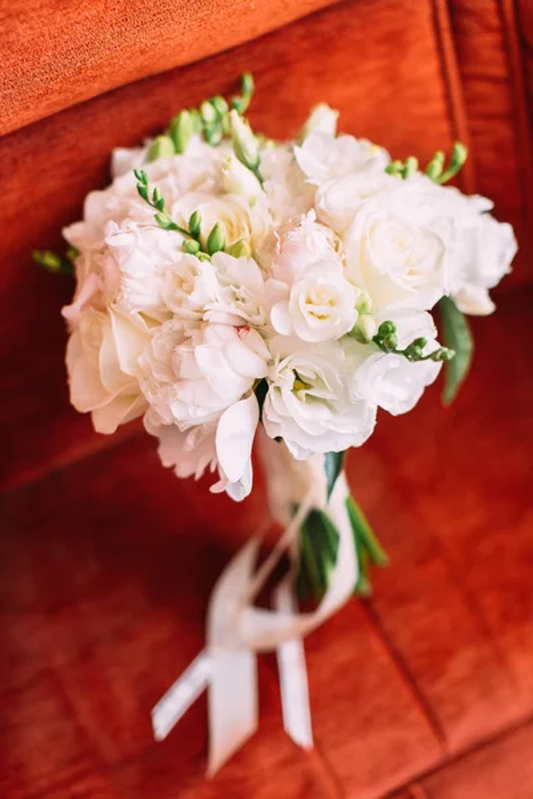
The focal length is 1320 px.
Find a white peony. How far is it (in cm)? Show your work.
Location: (200, 370)
Endpoints: (143, 390), (265, 348)
Size in pixels = √((265 - 143)² + (390 - 348)²) = 129 px
Actual size ≈ 6.6 cm
Distance from the camera = focal length · actual size / size in pixels = 1320 · 6.6 / 129 = 67.5 cm
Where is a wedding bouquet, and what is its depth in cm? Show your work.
Location: (276, 310)
Endpoints: (244, 79), (332, 610)
Size in pixels = √((332 - 244)² + (610 - 79)²) = 538 px
Actual size ≈ 28.4 cm
Distance from the camera = focal length · actual size / size in pixels = 1320 · 28.4 / 538 = 69.7 cm
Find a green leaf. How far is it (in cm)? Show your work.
Location: (459, 345)
Endpoints: (452, 300), (452, 401)
Size in pixels = 401 - 300 = 101 px
Actual size ≈ 6.0 cm
Distance from the camera = focal length · actual size / size in pixels = 1320 · 6.0 / 101 = 78.4 cm
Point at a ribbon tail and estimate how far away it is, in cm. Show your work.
Location: (232, 663)
Endpoints: (211, 775), (253, 538)
Size in pixels = √((253 - 211)² + (775 - 538)²) = 241 px
Actual size ≈ 16.0 cm
Distance from the camera = focal length · actual size / size in pixels = 1320 · 16.0 / 241 = 87.6 cm
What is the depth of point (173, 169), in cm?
74.8
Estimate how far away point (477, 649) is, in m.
0.87
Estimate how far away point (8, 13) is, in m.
0.73
